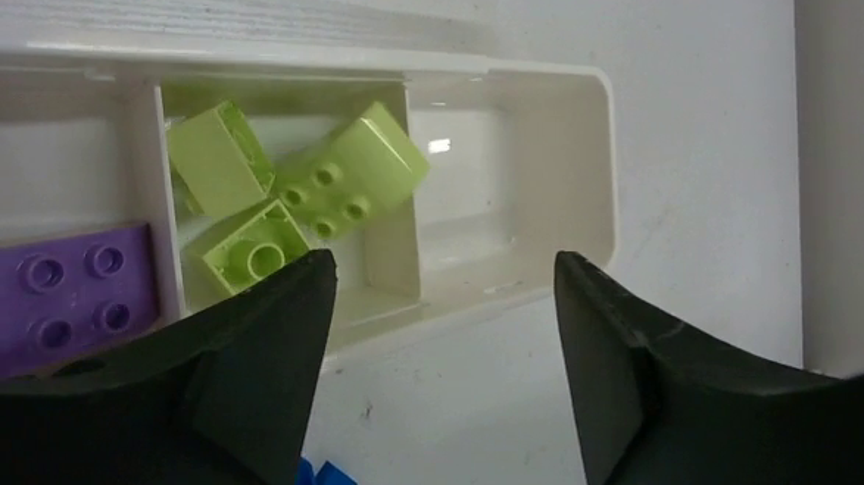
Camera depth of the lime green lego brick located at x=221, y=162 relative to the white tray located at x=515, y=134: closer.
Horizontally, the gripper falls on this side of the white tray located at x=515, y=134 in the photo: left
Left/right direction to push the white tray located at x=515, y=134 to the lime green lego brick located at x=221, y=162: left.
